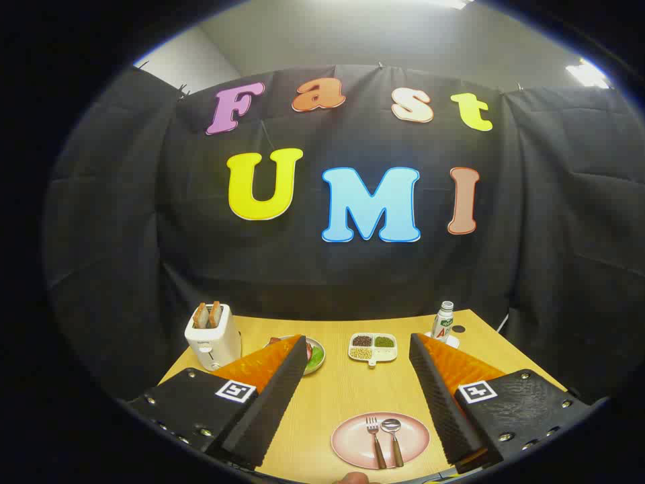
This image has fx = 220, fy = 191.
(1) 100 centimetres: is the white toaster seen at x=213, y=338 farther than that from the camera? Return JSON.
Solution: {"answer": false}
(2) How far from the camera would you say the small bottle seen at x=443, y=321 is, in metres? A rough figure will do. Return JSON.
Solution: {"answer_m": 0.56}
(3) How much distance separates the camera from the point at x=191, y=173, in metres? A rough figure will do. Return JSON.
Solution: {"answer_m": 0.76}
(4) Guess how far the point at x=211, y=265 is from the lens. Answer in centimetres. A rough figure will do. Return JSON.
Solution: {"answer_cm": 82}
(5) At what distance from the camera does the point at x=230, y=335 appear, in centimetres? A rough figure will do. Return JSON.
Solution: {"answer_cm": 51}
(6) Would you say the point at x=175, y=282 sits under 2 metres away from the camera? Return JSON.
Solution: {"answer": true}
